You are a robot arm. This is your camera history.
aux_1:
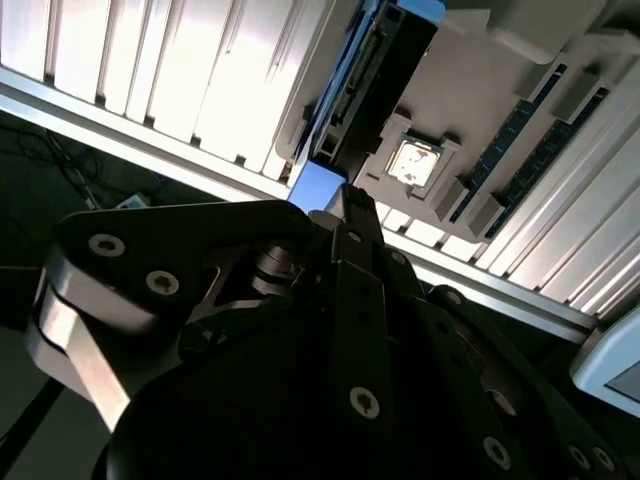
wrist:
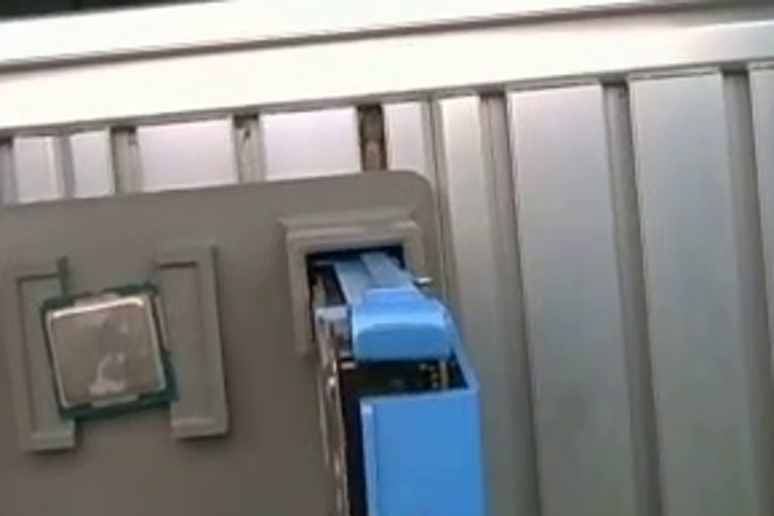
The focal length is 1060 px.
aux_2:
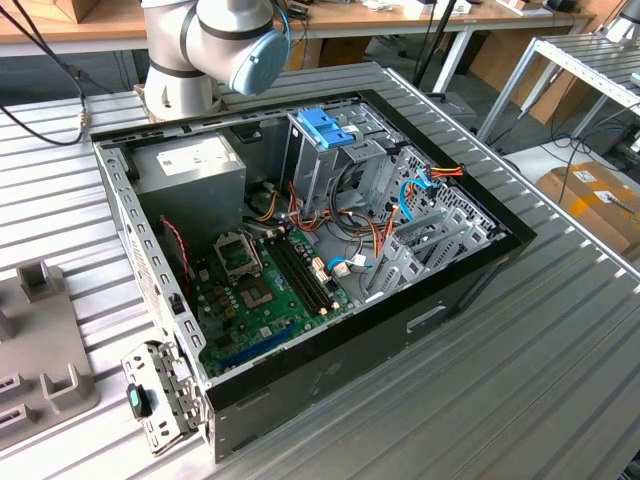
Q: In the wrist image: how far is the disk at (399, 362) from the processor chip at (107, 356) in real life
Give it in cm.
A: Approx. 16 cm.
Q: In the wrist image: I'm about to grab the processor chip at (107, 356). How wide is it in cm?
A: Approx. 4 cm.
